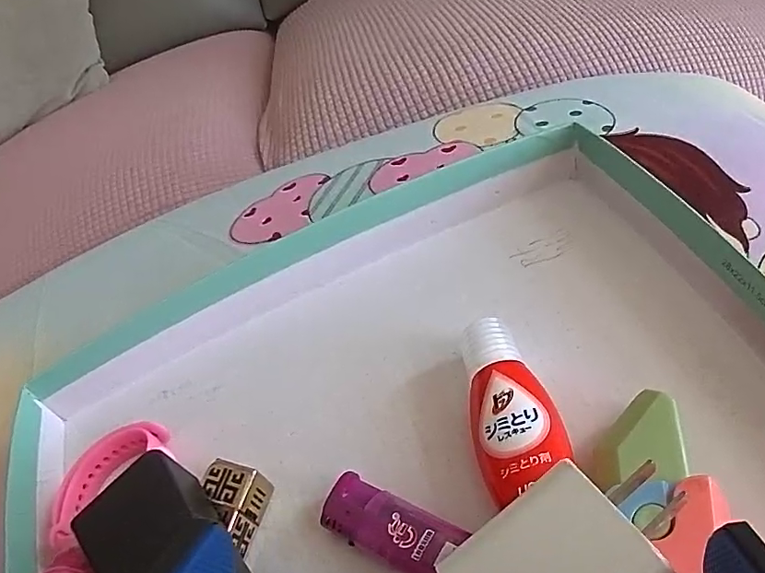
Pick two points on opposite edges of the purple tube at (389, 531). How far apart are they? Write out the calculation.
Actual size: about 2.0 cm
Opposite edges: (376, 558), (406, 500)
Apparent size = sqrt((406 - 376)^2 + (558 - 500)^2) = 65 px
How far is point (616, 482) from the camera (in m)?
0.152
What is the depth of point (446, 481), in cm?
17.9
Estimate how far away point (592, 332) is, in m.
0.204
